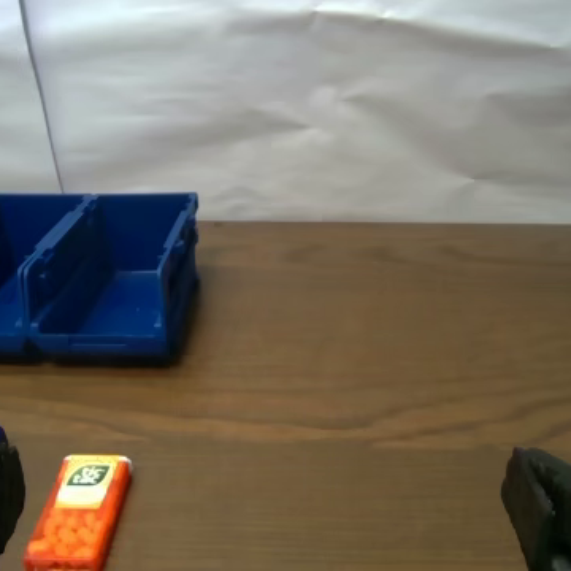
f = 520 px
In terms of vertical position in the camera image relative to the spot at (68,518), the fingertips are further up.
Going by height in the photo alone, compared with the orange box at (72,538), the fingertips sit higher.
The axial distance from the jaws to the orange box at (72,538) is 9 cm.
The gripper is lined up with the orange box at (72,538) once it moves 10 cm left and 15 cm down.
